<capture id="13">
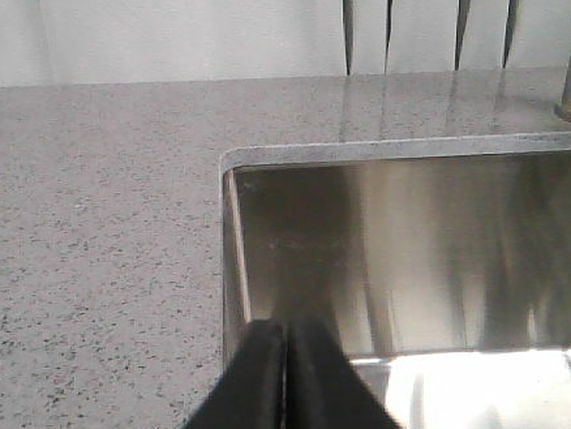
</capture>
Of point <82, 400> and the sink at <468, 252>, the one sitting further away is the sink at <468, 252>.
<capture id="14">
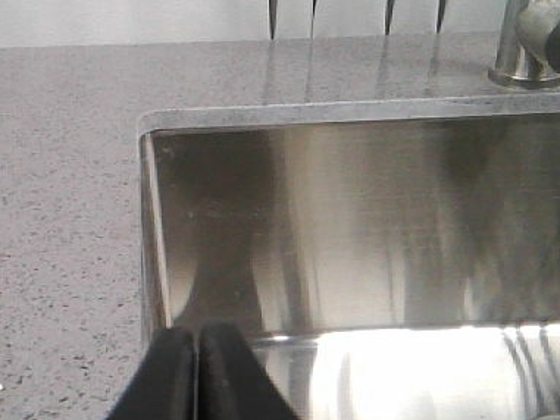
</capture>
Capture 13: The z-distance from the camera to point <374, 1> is 590 mm.
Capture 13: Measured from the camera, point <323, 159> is 472 mm away.
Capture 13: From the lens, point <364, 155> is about 474 mm away.
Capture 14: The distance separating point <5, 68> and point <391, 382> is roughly 393 mm.
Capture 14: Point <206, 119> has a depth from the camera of 504 mm.
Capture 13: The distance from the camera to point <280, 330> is 116 mm.
